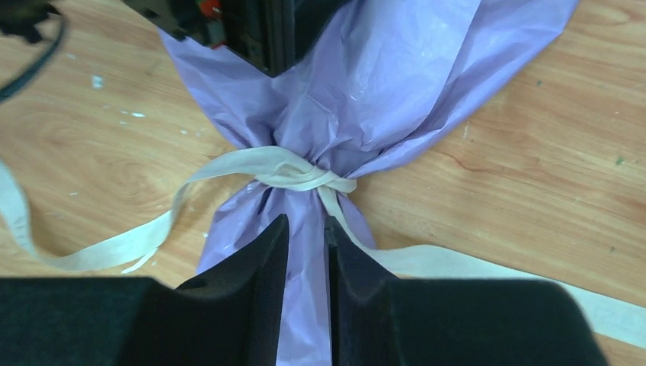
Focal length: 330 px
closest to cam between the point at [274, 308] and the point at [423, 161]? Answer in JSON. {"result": "point at [274, 308]"}
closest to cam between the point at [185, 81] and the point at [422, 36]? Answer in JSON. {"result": "point at [422, 36]"}
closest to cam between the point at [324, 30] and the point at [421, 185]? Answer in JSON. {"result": "point at [324, 30]"}
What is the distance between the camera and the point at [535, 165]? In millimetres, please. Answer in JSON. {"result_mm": 202}
